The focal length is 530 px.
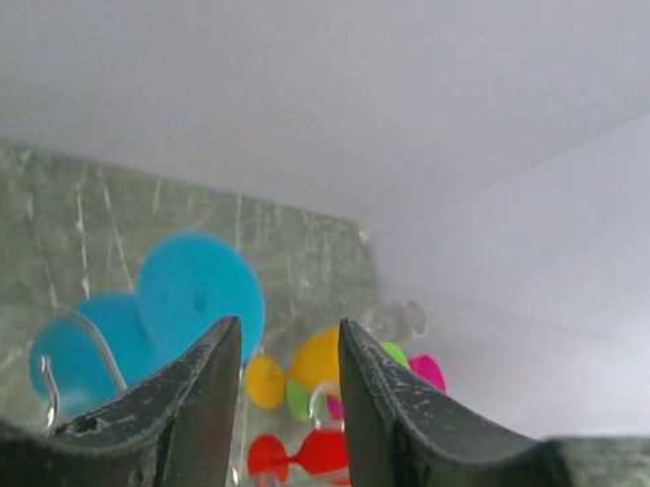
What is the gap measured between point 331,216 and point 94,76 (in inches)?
22.50

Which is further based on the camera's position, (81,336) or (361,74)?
(361,74)

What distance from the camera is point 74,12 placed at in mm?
435

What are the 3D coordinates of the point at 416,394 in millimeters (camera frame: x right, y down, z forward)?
(16, 27, 93)

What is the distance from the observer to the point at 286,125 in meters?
0.67

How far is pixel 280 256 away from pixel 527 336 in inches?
17.30

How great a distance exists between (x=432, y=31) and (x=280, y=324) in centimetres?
46.1

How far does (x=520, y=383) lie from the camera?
89.8 centimetres

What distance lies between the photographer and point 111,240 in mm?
627

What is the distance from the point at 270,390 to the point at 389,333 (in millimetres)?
189

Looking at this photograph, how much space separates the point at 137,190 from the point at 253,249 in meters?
0.21

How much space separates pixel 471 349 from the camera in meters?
0.96

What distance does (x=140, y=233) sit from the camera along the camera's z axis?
665 millimetres

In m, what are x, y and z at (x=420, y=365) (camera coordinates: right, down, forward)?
(0.136, 0.177, 0.759)

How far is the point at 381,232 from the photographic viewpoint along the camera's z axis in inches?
43.68

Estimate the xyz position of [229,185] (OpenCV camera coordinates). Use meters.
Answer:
(-0.147, -0.089, 0.802)

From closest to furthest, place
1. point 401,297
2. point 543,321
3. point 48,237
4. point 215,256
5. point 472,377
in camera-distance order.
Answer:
point 215,256 → point 48,237 → point 543,321 → point 472,377 → point 401,297

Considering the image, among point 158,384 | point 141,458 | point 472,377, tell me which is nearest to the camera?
point 141,458

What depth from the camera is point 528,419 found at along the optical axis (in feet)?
2.90

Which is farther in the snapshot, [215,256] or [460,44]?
[460,44]

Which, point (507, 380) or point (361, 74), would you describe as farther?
point (507, 380)

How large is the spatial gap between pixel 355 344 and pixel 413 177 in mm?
807

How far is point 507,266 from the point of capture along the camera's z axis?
3.078 feet
